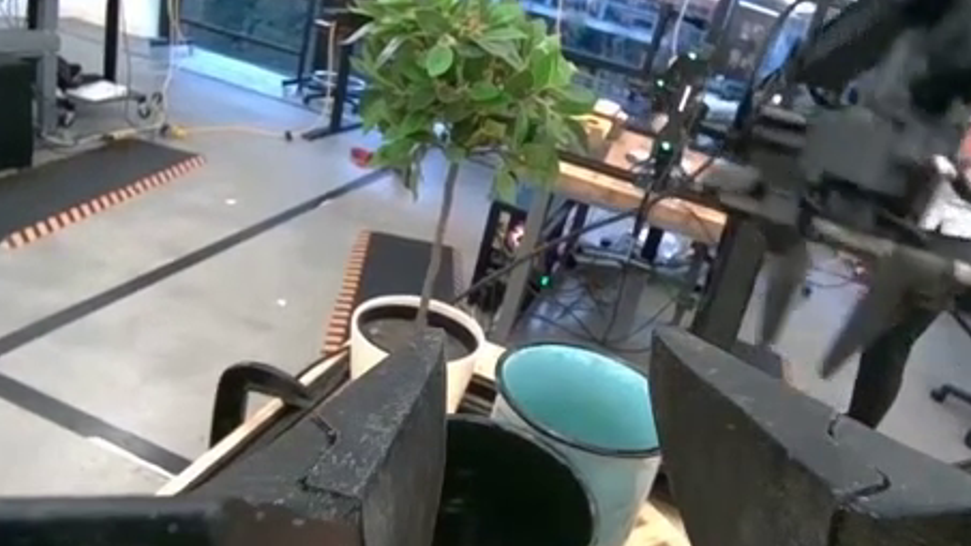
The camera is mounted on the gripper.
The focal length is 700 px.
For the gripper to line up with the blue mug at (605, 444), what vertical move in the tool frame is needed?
19.8 centimetres down
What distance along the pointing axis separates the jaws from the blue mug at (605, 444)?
24.7 centimetres
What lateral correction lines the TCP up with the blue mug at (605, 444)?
5.9 centimetres right
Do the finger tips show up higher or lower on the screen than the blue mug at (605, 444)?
higher
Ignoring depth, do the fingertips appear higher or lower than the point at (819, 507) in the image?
higher
